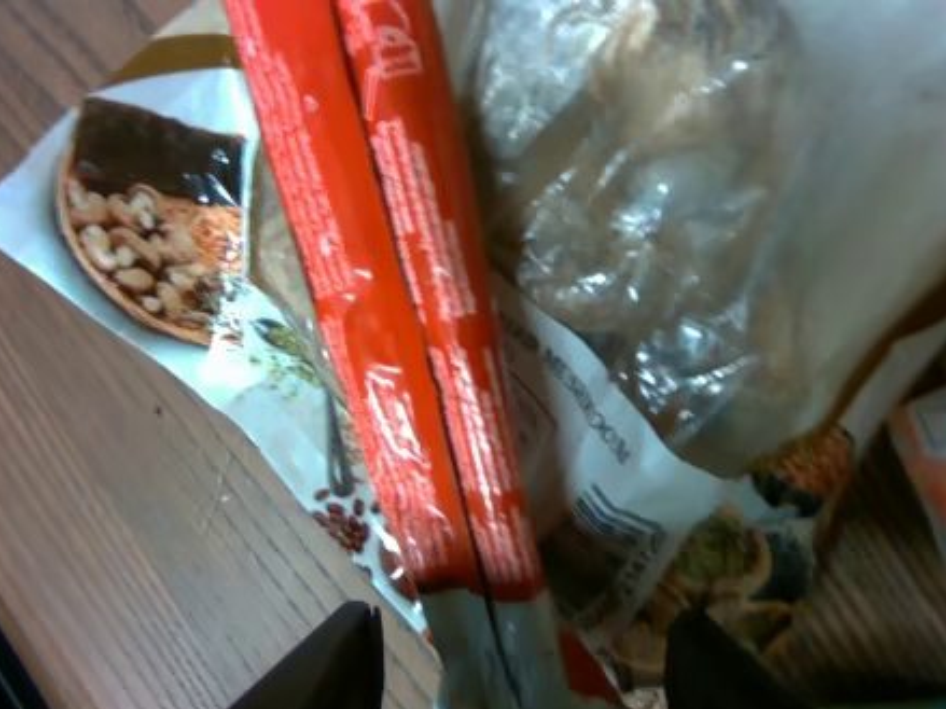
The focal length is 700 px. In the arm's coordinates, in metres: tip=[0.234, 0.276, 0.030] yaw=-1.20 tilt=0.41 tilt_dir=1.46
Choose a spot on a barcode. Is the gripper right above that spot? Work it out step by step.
Barcode: pixel (602, 548)
Spot straight below the gripper: (528, 641)
Offset right in the image: about 0.009 m
Offset up in the image: about 0.013 m
Image right, in the arm's axes = (cos(yaw), sin(yaw)) = (cos(-1.20), sin(-1.20)) = (0.362, -0.932)
Image up, in the arm's axes = (-sin(yaw), cos(yaw)) = (0.932, 0.362)
Move = offset right * image right + offset up * image up = 0.009 * (0.362, -0.932) + 0.013 * (0.932, 0.362) = (0.015, -0.004) m
Target = tip + move = (0.234, 0.276) + (0.015, -0.004) = (0.249, 0.272) m
Distance to move = sqrt(0.015^2 + (-0.004)^2) = 0.016 m
Lined up (within 0.02 m)? 0.016 < 0.02, so yes
